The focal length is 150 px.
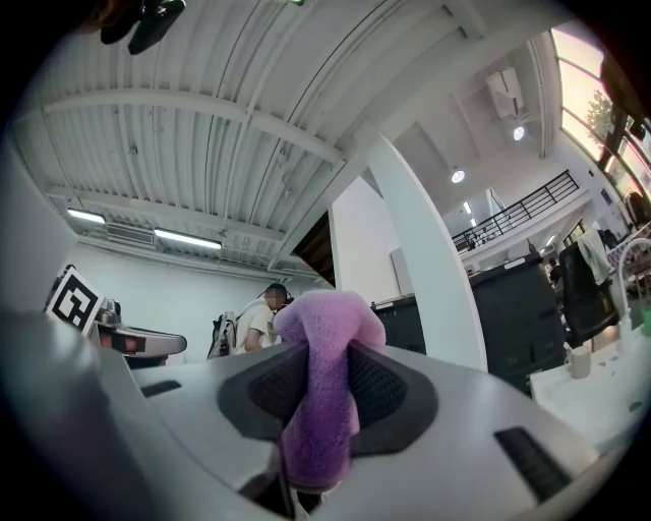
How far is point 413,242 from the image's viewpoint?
67.1 cm

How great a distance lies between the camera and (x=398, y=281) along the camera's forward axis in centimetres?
200.7

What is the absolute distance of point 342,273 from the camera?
147.6 cm

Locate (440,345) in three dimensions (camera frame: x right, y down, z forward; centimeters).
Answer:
(43.6, 31.4, 48.0)

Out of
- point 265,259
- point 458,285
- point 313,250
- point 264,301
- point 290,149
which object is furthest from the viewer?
point 265,259

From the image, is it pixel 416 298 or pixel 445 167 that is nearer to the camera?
pixel 416 298

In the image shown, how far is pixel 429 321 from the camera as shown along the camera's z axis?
0.54 meters

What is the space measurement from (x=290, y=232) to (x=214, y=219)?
4.097 ft

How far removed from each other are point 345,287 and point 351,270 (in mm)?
227

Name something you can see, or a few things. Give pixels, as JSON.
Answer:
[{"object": "purple cloth", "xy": [317, 428]}]

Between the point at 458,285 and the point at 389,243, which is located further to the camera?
the point at 389,243

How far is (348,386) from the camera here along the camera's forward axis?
0.09 meters

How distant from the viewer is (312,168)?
5.350ft

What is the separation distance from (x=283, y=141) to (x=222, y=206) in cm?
133.6

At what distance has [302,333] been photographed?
0.353 ft

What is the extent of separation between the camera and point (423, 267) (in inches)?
24.08

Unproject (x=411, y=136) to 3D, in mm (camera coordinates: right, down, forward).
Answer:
(1859, -2878, 2620)

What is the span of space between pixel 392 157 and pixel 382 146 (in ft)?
0.61
